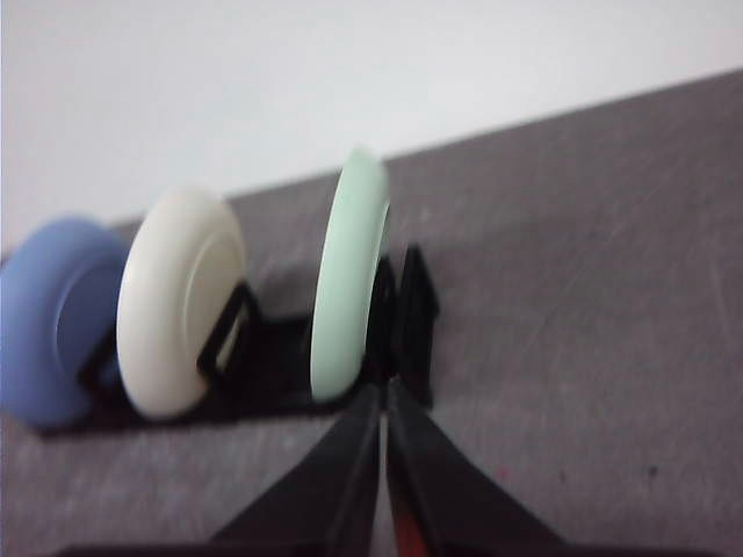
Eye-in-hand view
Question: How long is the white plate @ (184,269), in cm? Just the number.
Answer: 18.0

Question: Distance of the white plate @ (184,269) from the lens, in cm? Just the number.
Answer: 39.4

